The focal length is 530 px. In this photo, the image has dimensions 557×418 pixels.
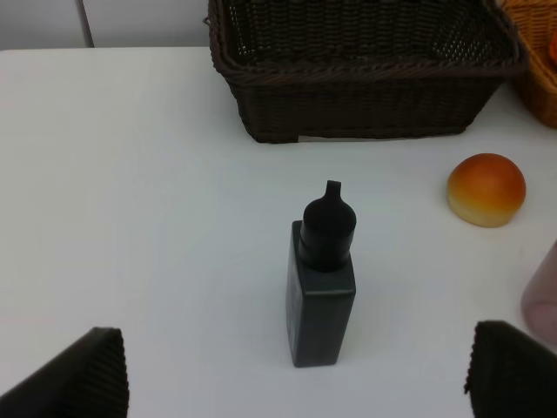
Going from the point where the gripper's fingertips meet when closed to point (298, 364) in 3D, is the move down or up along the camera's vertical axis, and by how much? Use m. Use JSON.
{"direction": "down", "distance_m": 0.078}

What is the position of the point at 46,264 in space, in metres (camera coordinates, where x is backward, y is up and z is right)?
(-0.430, -0.042, -0.191)

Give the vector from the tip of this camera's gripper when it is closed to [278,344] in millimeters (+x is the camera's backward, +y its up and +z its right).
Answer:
(-273, -69, -7)

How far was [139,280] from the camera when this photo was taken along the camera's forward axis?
425 millimetres

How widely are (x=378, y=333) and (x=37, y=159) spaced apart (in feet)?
1.151

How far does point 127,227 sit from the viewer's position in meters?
0.458

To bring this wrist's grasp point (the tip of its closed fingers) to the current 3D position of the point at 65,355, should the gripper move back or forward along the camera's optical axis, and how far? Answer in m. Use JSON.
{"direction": "back", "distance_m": 0.020}

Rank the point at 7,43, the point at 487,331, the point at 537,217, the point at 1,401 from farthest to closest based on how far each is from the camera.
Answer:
the point at 7,43 > the point at 537,217 > the point at 487,331 > the point at 1,401

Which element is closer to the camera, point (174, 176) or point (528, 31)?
point (174, 176)

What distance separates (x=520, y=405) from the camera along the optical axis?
0.100 m

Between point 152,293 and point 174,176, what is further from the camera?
point 174,176

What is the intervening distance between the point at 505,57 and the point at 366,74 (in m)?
0.156

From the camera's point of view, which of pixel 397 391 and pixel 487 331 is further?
pixel 397 391

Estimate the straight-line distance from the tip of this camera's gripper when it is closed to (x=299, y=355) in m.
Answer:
0.248

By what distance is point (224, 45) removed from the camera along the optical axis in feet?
1.579

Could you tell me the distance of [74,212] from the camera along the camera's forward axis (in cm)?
46.6

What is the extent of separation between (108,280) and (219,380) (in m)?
0.124

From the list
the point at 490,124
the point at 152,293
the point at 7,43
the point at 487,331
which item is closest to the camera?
the point at 487,331

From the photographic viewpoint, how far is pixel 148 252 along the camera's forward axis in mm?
444

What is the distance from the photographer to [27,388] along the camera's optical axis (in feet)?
0.302

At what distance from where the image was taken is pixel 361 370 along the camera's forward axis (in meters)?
0.387

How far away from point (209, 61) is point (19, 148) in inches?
9.03

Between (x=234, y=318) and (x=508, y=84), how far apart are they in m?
0.434

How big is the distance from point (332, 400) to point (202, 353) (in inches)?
3.90

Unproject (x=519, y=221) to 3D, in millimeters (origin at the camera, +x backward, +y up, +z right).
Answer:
(-485, -8, 215)

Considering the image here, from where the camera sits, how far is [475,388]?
12.0 cm

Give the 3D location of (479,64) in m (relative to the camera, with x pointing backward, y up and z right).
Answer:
(-0.470, 0.131, 0.174)
